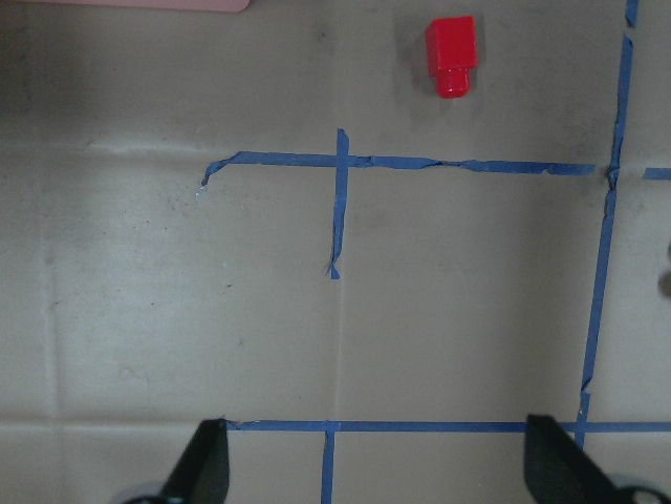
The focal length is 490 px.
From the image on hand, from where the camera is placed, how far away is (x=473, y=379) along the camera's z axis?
1.487ft

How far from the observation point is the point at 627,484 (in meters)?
0.481

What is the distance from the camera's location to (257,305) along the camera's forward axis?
430mm

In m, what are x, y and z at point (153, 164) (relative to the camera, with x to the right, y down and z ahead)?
(-0.153, -0.073, 0.406)

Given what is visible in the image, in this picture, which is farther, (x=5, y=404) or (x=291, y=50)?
(x=5, y=404)

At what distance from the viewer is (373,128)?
410 millimetres

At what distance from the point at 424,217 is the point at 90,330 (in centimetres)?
30.8

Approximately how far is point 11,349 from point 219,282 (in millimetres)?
193

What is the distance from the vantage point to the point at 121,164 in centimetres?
40.4

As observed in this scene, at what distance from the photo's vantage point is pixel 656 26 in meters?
0.407

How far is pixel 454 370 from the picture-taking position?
45.1cm

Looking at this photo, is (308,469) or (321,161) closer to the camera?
(321,161)

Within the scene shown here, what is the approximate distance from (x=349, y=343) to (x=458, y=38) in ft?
0.879

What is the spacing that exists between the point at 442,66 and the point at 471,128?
0.064 meters

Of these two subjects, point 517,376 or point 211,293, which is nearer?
point 211,293

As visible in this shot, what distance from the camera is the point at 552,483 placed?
12.6 cm

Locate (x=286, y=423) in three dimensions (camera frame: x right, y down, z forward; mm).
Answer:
(-47, 158, 450)
